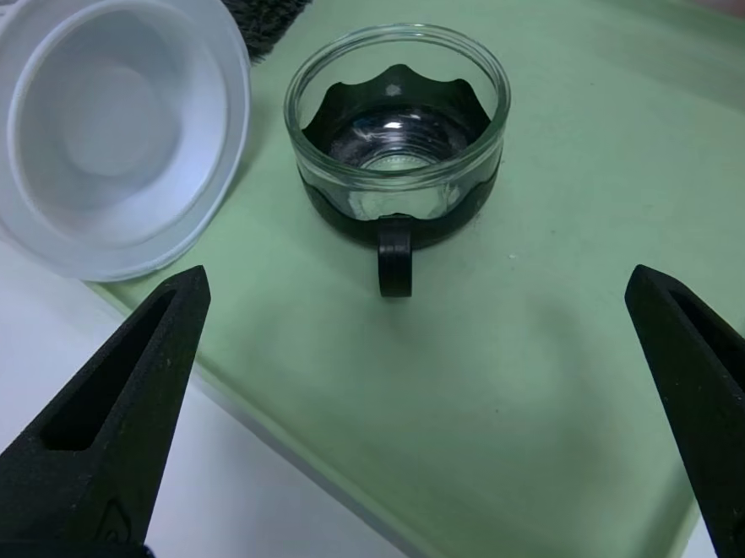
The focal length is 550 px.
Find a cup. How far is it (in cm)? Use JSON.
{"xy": [399, 91], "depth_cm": 21.9}
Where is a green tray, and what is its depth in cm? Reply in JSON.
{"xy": [459, 398], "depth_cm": 18.6}
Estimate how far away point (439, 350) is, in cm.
19.5
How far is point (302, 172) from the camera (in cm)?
19.4
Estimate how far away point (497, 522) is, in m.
0.167
